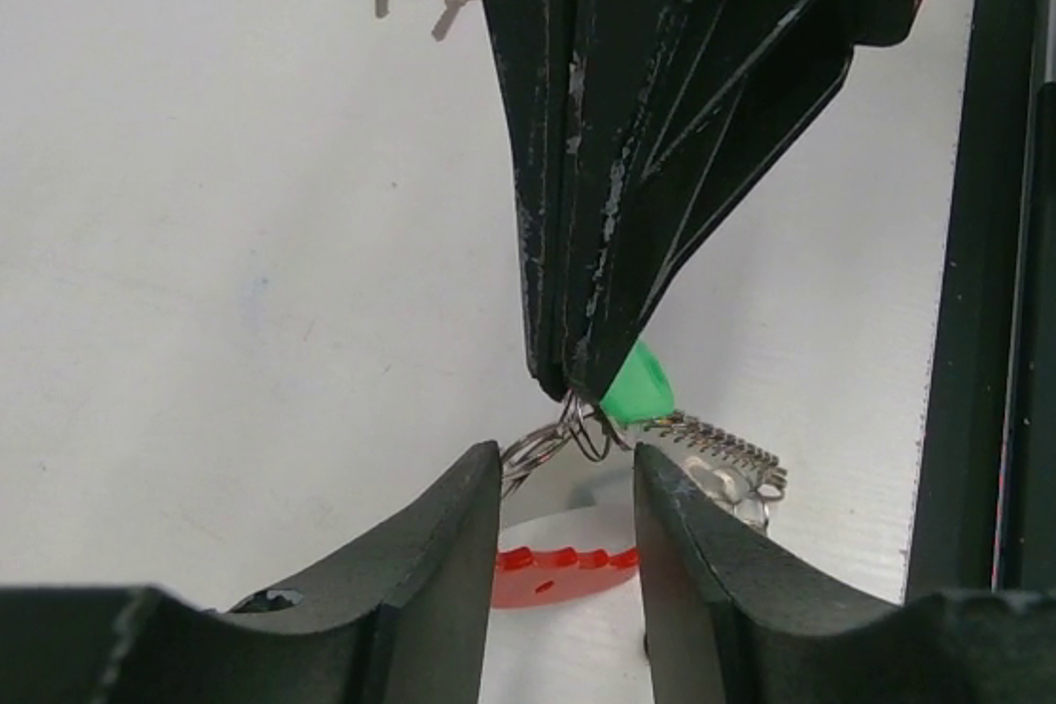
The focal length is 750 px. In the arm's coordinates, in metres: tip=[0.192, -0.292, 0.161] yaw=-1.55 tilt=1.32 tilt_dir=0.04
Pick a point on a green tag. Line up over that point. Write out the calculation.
Green tag: pixel (640, 392)
Where the gripper would land: (596, 580)
Gap right in the image ≈ 0.016 m
Gap up in the image ≈ 0.012 m
Image right, in the arm's axes = (cos(yaw), sin(yaw)) = (cos(-1.55), sin(-1.55)) = (0.021, -1.000)
Image up, in the arm's axes = (-sin(yaw), cos(yaw)) = (1.000, 0.021)
Move = gap right × image right + gap up × image up = 0.016 × (0.021, -1.000) + 0.012 × (1.000, 0.021) = (0.012, -0.016) m
Goal = tip + move = (0.192, -0.292) + (0.012, -0.016) = (0.204, -0.308) m
Length of the move = √(0.012² + (-0.016)²) = 0.02000 m
Lined up to begin with (within 0.02 m)? 0.02000 ≥ 0.02, so no
